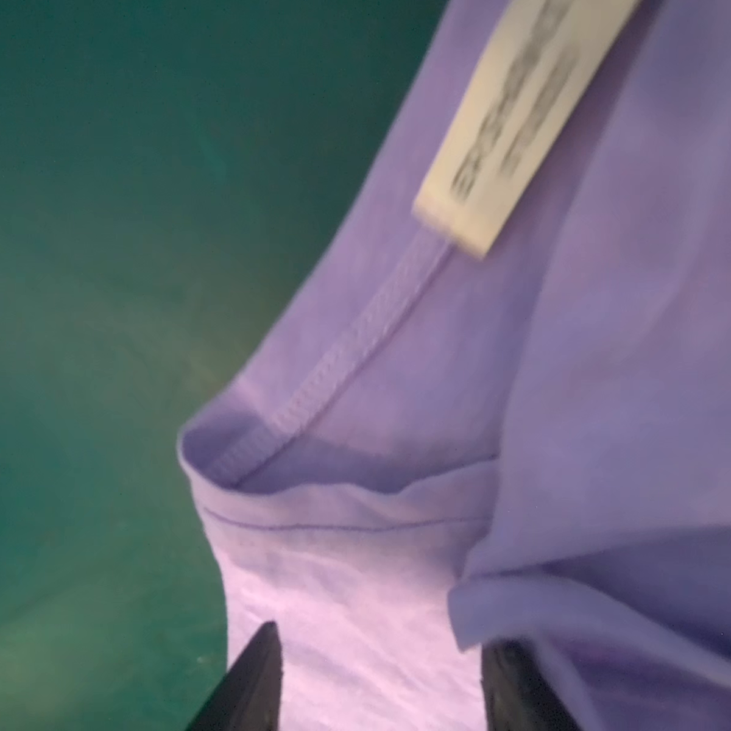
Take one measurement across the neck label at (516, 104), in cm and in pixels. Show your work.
Real span ≈ 1.7 cm
Edge pixels: (472, 77), (560, 131)
Span in the image = √((560 − 472)² + (131 − 77)²) = 103 px
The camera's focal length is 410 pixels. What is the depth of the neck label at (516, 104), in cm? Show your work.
Distance from the camera = focal length × real span / span in the image = 410 × 1.7 / 103 = 6.8 cm
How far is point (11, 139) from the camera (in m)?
0.09
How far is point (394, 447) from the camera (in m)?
0.09
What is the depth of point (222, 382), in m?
0.10
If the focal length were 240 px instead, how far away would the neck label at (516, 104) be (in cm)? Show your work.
Distance from the camera = focal length × real span / span in the image = 240 × 1.7 / 103 = 4.0 cm
